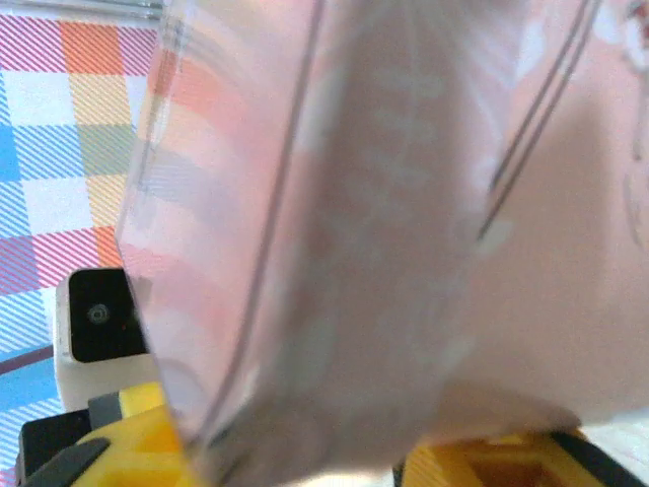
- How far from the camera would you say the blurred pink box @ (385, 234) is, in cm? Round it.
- 6 cm
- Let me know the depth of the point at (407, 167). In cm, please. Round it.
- 7 cm
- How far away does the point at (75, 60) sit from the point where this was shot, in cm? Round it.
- 66 cm
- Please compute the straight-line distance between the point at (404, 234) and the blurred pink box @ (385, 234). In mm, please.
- 3 mm
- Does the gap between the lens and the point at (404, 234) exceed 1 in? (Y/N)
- Y
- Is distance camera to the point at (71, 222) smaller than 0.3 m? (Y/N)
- N
